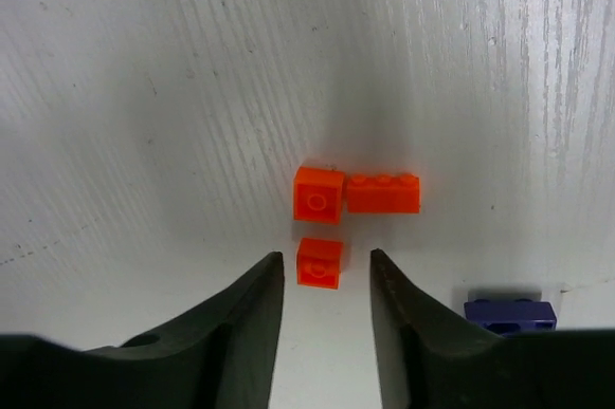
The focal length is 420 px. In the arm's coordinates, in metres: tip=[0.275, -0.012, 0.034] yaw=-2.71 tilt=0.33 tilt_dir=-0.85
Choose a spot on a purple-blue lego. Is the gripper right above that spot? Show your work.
Purple-blue lego: pixel (509, 314)
Spot straight below the gripper: (326, 257)
Gap right in the image ≈ 0.068 m
Gap up in the image ≈ -0.020 m
Image right, in the arm's axes = (cos(yaw), sin(yaw)) = (cos(-2.71), sin(-2.71)) = (-0.908, -0.418)
Image up, in the arm's axes = (-sin(yaw), cos(yaw)) = (0.418, -0.908)
Move = gap right · image right + gap up · image up = 0.068 · (-0.908, -0.418) + (-0.020) · (0.418, -0.908) = (-0.070, -0.010) m
Target = tip + move = (0.275, -0.012) + (-0.070, -0.010) = (0.205, -0.022) m
Distance to move = √((-0.070)² + (-0.010)²) = 0.071 m
Lined up (within 0.02 m)? 0.071 ≥ 0.02, so no
